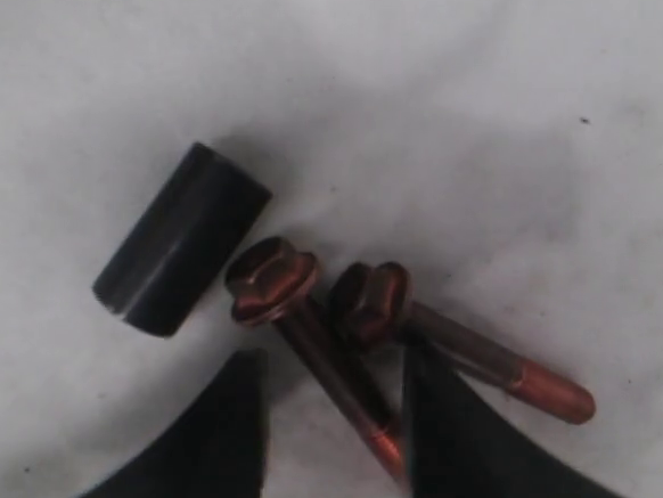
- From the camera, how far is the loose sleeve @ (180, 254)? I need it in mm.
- The loose sleeve @ (180, 254) sits about 100 mm away.
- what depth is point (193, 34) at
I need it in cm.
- I'd say 10.7 cm.
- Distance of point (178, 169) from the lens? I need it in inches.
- It's about 4.0 in away.
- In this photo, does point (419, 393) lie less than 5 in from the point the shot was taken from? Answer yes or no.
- Yes
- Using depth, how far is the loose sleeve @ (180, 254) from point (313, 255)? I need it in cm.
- I'd say 2.7 cm.
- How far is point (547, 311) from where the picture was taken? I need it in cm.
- Roughly 14.3 cm from the viewpoint.
